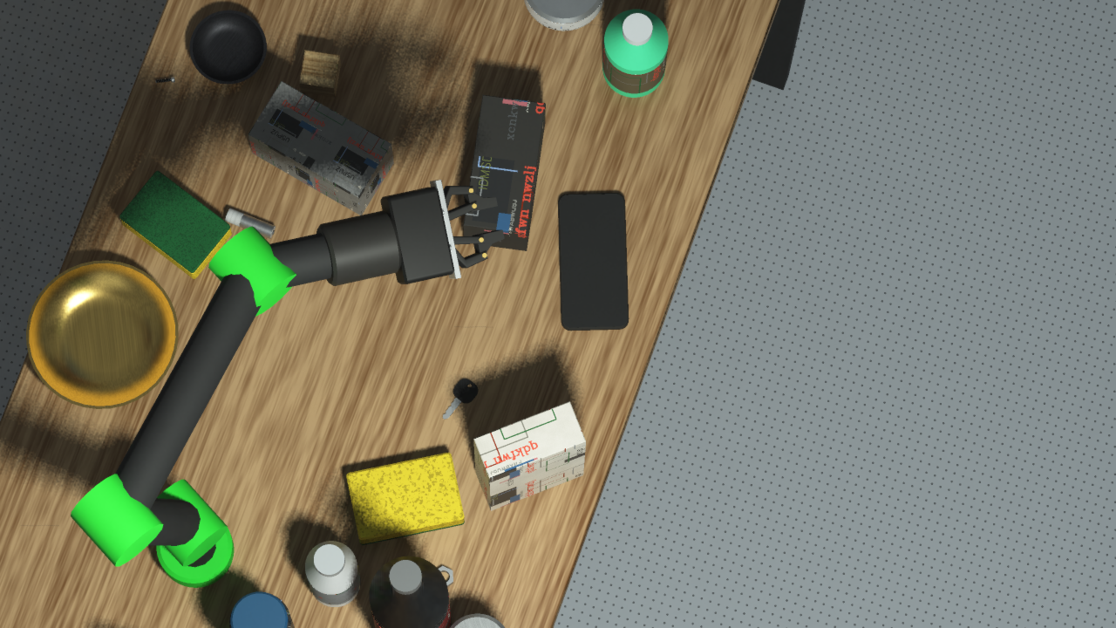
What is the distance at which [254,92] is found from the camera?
4.341 metres

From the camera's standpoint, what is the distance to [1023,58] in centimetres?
509.9

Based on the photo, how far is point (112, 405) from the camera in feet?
13.902

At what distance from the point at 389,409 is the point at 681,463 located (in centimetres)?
78.7

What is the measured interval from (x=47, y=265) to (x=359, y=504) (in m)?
0.948

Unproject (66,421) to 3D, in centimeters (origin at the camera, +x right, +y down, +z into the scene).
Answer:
(-49.6, 10.9, 426.3)

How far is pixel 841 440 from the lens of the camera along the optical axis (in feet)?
16.379

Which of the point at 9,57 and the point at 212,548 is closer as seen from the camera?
the point at 212,548

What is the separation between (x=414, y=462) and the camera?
422.3 centimetres

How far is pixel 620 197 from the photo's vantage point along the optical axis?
431.1cm

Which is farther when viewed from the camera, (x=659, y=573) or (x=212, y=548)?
(x=659, y=573)

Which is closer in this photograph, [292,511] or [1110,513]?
[292,511]

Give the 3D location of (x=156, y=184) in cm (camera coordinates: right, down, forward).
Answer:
(-40.7, -13.1, 428.5)

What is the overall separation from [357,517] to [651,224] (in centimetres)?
43.0

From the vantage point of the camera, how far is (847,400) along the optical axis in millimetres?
5003

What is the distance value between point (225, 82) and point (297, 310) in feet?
0.815

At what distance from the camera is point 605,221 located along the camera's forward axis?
4.306 meters

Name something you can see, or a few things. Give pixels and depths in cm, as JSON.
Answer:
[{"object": "block", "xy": [320, 73], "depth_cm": 430.9}, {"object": "sponge", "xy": [405, 498], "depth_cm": 421.4}]
